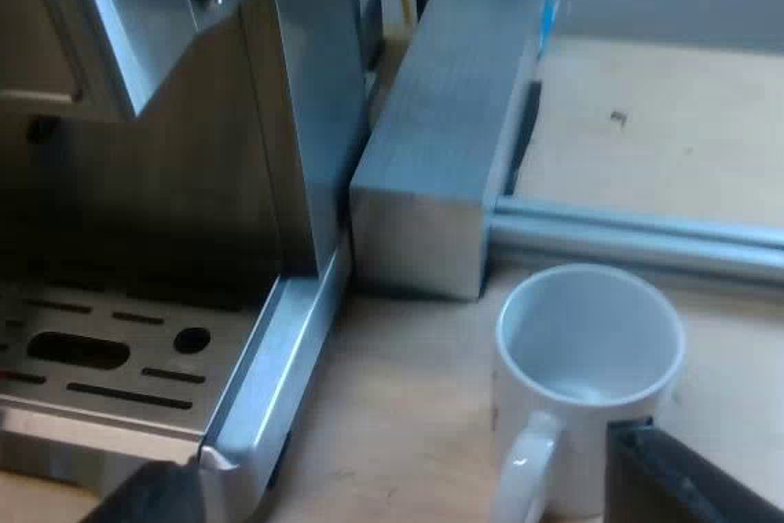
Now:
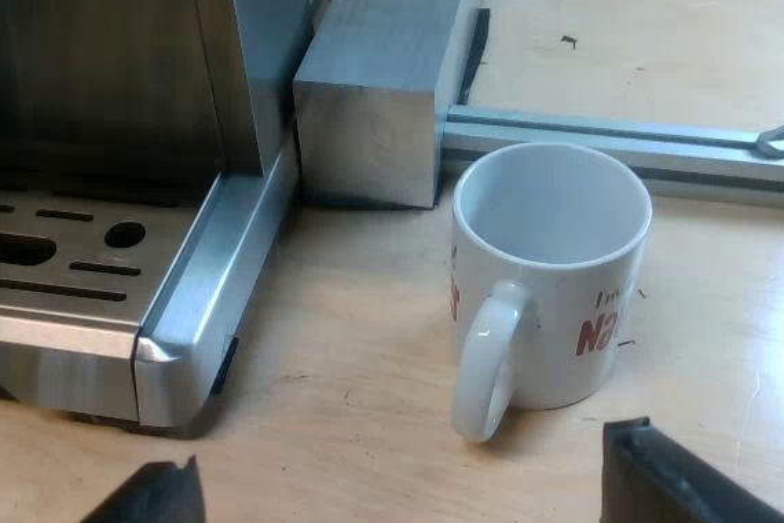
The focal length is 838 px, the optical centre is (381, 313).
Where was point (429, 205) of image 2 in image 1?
[475, 297]
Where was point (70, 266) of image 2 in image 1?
[142, 371]
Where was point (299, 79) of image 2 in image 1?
[354, 184]
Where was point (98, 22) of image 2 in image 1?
[170, 146]
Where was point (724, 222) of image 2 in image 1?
[763, 323]
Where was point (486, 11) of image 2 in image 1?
[537, 85]
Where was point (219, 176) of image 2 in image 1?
[277, 281]
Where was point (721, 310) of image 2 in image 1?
[755, 418]
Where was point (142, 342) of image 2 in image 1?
[205, 450]
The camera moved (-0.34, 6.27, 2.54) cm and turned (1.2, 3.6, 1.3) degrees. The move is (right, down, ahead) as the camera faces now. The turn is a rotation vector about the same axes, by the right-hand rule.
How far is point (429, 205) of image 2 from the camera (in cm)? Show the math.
Same point in image 1: (475, 297)
Lens distortion: small
With the camera's turn undone = (475, 297) rotated by (-1.2, -3.6, -1.3) degrees = (422, 313)
Disparity in y = 313 - 205 = 108 px
Pixels from centre = 313 - 313 = 0 px
Depth = (focal length * move down - pixels from centre * move ahead) / disparity = (838 * 6.27 - 0 * 2.54) / 108 = (5254.26 - 0) / 108 = 5254.26 / 108 = 48.7 cm
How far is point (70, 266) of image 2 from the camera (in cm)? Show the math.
Same point in image 1: (142, 371)
Lens distortion: small
With the camera's turn undone = (142, 371) rotated by (-1.2, -3.6, -1.3) degrees = (85, 396)
Disparity in y = 396 - 266 = 130 px
Pixels from centre = 396 - 313 = 83 px
Depth = (focal length * move down - pixels from centre * move ahead) / disparity = (838 * 6.27 - 83 * 2.54) / 130 = (5254.26 - 210.82) / 130 = 5043.44 / 130 = 38.8 cm
